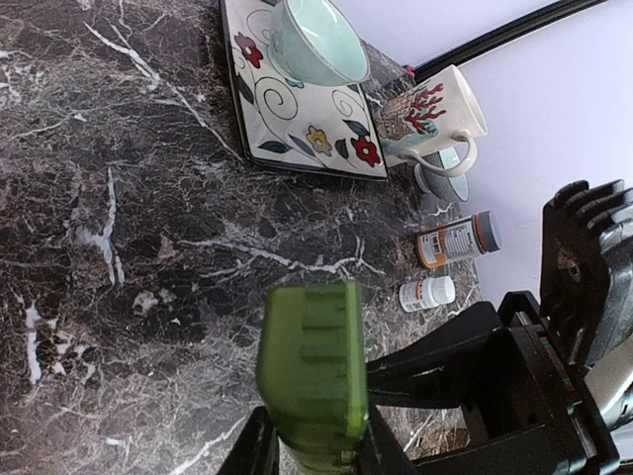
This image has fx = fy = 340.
[INFO] greater camera distance (point (92, 109), point (303, 302)): Point (92, 109)
[INFO] farthest of point (348, 321) and point (517, 128): Point (517, 128)
[INFO] est. distance point (348, 321) to point (303, 302): 13 mm
